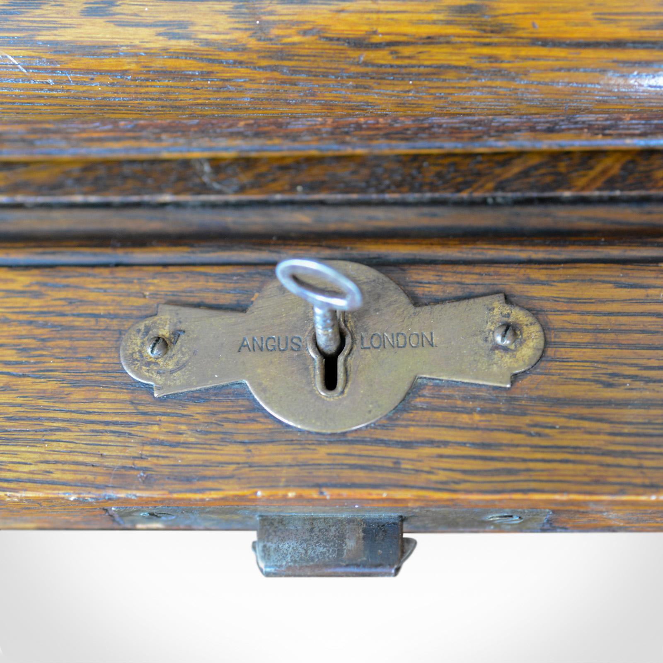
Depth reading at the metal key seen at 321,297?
19.7 centimetres
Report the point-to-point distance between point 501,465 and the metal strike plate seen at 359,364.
3.5 centimetres
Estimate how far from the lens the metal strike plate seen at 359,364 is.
21.4 centimetres
